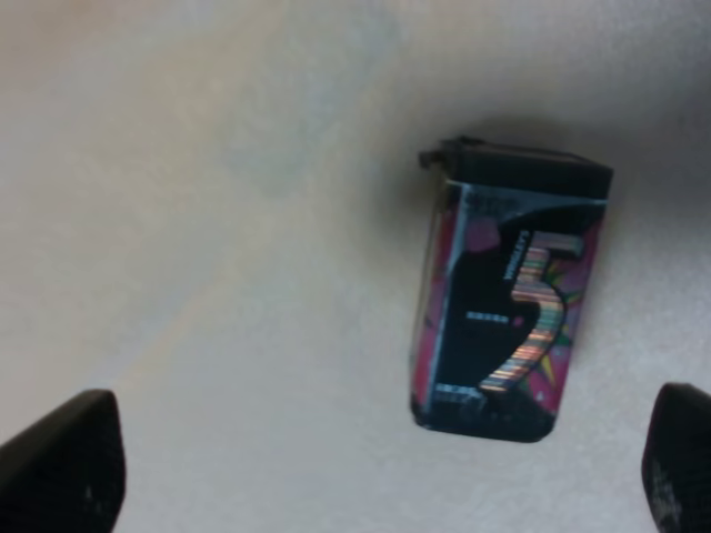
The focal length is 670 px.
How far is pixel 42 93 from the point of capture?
0.693 ft

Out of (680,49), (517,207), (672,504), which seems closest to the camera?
(672,504)

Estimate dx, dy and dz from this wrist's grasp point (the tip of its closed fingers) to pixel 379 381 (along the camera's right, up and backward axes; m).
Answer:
(0.003, -0.008, -0.106)

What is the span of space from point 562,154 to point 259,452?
0.143 meters

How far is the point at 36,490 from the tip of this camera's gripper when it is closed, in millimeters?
57

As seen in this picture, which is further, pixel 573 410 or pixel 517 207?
pixel 573 410

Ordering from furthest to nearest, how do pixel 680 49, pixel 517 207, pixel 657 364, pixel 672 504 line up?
pixel 657 364 > pixel 680 49 > pixel 517 207 > pixel 672 504

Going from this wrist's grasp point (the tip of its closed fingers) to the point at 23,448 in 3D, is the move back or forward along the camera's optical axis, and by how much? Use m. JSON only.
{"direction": "back", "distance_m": 0.025}

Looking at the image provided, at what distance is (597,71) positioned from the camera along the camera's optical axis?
202mm

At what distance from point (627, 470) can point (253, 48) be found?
18.6 centimetres

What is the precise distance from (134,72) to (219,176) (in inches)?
1.56

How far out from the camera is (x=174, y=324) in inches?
9.01

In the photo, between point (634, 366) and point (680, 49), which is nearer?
point (680, 49)

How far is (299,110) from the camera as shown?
0.686 ft

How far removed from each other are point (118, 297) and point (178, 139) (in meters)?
0.057

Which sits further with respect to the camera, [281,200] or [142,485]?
[142,485]

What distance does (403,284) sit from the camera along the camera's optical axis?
0.221m

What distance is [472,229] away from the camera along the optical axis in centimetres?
17.3

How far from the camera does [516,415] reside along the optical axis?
185 millimetres

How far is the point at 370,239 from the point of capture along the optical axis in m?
0.218

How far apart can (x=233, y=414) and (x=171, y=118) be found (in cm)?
10.2

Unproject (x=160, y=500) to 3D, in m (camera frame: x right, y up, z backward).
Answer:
(-0.073, -0.083, -0.246)

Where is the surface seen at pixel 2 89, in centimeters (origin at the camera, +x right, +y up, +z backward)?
(-11.1, 5.6, -21.1)

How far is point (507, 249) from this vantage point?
17.4 centimetres

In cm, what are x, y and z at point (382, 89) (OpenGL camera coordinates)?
(0.7, 5.5, -20.6)

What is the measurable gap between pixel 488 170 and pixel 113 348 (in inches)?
5.58

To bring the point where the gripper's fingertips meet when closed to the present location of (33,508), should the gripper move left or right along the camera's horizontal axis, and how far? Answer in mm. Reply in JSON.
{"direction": "left", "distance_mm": 49}
